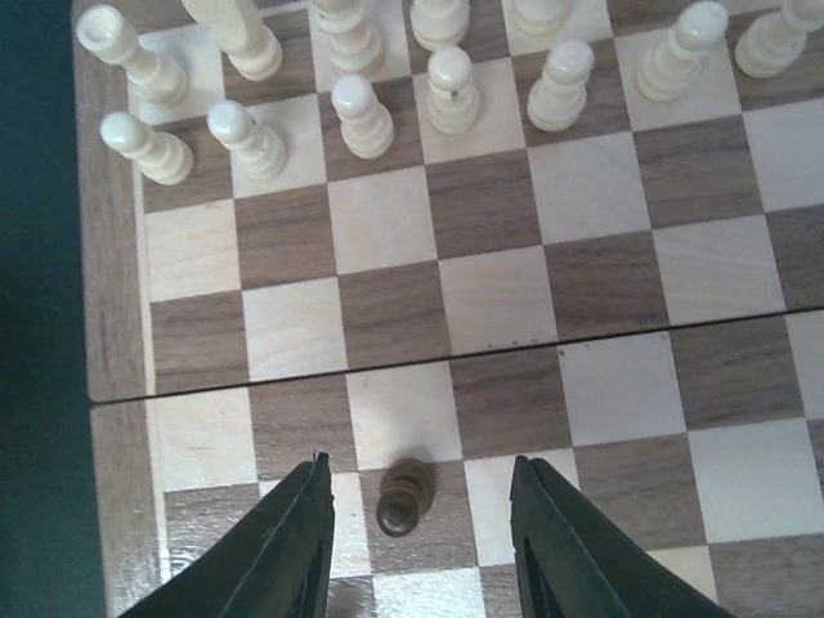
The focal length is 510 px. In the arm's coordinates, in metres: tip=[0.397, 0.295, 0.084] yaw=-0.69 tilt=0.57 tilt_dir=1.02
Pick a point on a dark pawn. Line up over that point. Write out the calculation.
Dark pawn: pixel (403, 500)
Going straight down, the gripper lands at: (436, 446)
Offset right in the image ≈ -0.007 m
Offset up in the image ≈ -0.009 m
Image right, in the arm's axes = (cos(yaw), sin(yaw)) = (cos(-0.69), sin(-0.69)) = (0.771, -0.637)
Image up, in the arm's axes = (-sin(yaw), cos(yaw)) = (0.637, 0.771)
Move = offset right × image right + offset up × image up = -0.007 × (0.771, -0.637) + (-0.009) × (0.637, 0.771) = (-0.011, -0.002) m
New position = tip + move = (0.397, 0.295) + (-0.011, -0.002) = (0.386, 0.293) m
Length of the move = √((-0.011)² + (-0.002)²) = 0.011 m
Lined up before the move (within 0.02 m)? 0.011 < 0.02, so yes
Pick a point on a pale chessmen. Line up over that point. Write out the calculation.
Pale chessmen: pixel (363, 119)
Going straight down, the gripper lands at: (436, 446)
Offset right in the image ≈ -0.018 m
Offset up in the image ≈ 0.089 m
Image right, in the arm's axes = (cos(yaw), sin(yaw)) = (cos(-0.69), sin(-0.69)) = (0.771, -0.637)
Image up, in the arm's axes = (-sin(yaw), cos(yaw)) = (0.637, 0.771)
Move = offset right × image right + offset up × image up = -0.018 × (0.771, -0.637) + 0.089 × (0.637, 0.771) = (0.043, 0.080) m
New position = tip + move = (0.397, 0.295) + (0.043, 0.080) = (0.440, 0.375) m
Length of the move = √(0.043² + 0.080²) = 0.091 m
Lined up before the move (within 0.02 m)? 0.091 ≥ 0.02, so no
